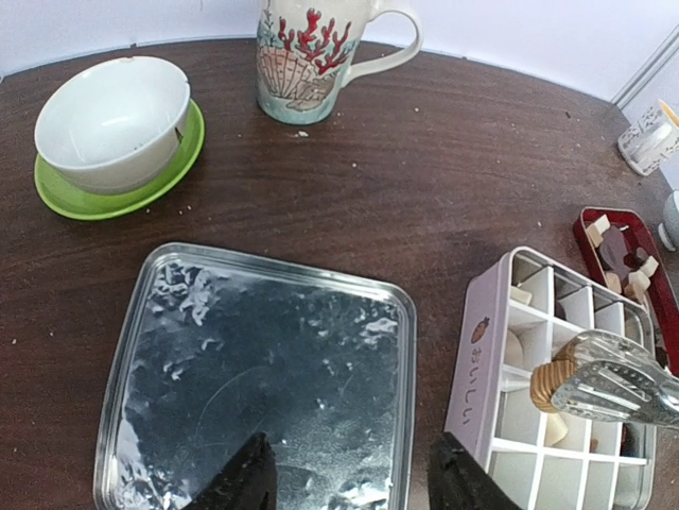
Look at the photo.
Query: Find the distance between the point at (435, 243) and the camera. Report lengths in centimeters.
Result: It's 28.7 cm away.
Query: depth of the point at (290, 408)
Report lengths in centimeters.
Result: It's 20.5 cm away.
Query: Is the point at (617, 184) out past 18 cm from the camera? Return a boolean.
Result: True
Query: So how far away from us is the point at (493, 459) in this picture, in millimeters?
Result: 216 mm or so.
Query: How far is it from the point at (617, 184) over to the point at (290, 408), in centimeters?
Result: Roughly 54.4 cm in a straight line.
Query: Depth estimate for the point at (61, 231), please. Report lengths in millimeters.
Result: It's roughly 210 mm from the lens.
